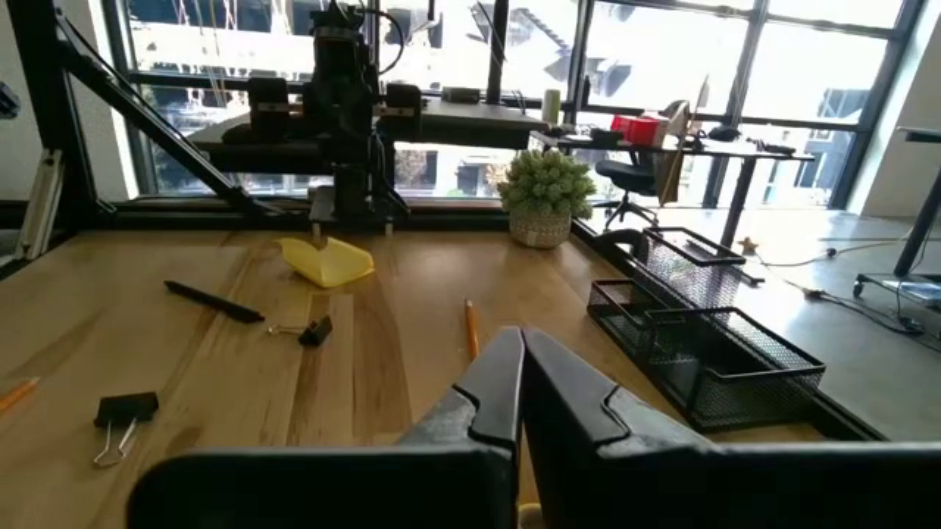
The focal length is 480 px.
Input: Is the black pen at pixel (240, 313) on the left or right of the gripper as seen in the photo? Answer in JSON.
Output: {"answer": "left"}
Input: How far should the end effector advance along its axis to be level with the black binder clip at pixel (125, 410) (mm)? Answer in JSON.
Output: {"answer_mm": 173}
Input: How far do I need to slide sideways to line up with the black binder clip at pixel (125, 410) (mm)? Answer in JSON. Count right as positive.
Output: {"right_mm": -255}
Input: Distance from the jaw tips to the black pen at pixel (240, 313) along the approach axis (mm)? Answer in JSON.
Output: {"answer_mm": 325}
